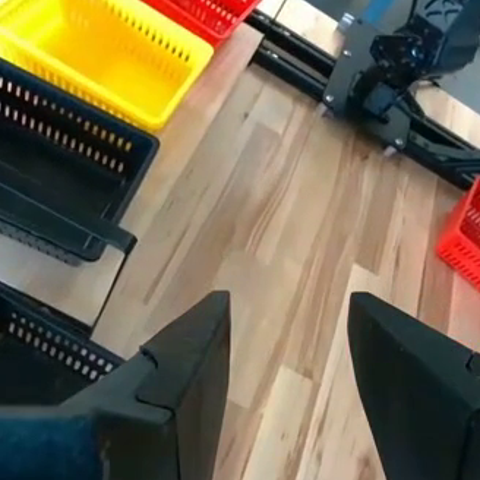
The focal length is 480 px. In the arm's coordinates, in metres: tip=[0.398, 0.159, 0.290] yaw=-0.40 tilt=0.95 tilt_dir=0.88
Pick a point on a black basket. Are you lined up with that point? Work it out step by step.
Black basket: at (9, 359)
Going straight down, the gripper lands at: (120, 454)
Offset right in the image ≈ -0.092 m
Offset up in the image ≈ 0.060 m
Image right, in the arm's axes = (cos(yaw), sin(yaw)) = (cos(-0.40), sin(-0.40)) = (0.921, -0.389)
Image up, in the arm's axes = (-sin(yaw), cos(yaw)) = (0.389, 0.921)
Move = offset right × image right + offset up × image up = -0.092 × (0.921, -0.389) + 0.060 × (0.389, 0.921) = (-0.061, 0.091) m
Target = tip + move = (0.398, 0.159) + (-0.061, 0.091) = (0.337, 0.250) m
Distance to move = √((-0.061)² + 0.091²) = 0.110 m
Lined up (within 0.02 m)? 0.110 ≥ 0.02, so no
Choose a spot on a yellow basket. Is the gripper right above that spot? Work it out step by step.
Yellow basket: at (70, 28)
Going straight down, the gripper lands at: (120, 454)
Offset right in the image ≈ -0.106 m
Offset up in the image ≈ 0.342 m
Image right, in the arm's axes = (cos(yaw), sin(yaw)) = (cos(-0.40), sin(-0.40)) = (0.921, -0.389)
Image up, in the arm's axes = (-sin(yaw), cos(yaw)) = (0.389, 0.921)
Move = offset right × image right + offset up × image up = -0.106 × (0.921, -0.389) + 0.342 × (0.389, 0.921) = (0.035, 0.356) m
Target = tip + move = (0.398, 0.159) + (0.035, 0.356) = (0.433, 0.515) m
Distance to move = √(0.035² + 0.356²) = 0.358 m
Lined up (within 0.02 m)? 0.358 ≥ 0.02, so no
